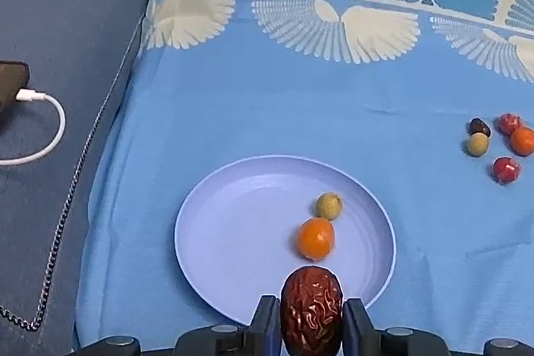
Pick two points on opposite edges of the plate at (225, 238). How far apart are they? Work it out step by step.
True size: about 20.4 cm
Edges: (174, 252), (388, 218)
Size in pixels = sqrt((388 - 174)^2 + (252 - 218)^2) = 217 px
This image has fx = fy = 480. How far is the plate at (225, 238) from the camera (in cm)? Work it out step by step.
Depth = focal length * true size / size in pixels = 480 * 20.4 / 217 = 45.1 cm
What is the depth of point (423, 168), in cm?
55.2
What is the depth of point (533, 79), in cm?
71.8
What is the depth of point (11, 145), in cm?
31.0
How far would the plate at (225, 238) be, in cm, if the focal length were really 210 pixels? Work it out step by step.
Depth = focal length * true size / size in pixels = 210 * 20.4 / 217 = 19.7 cm
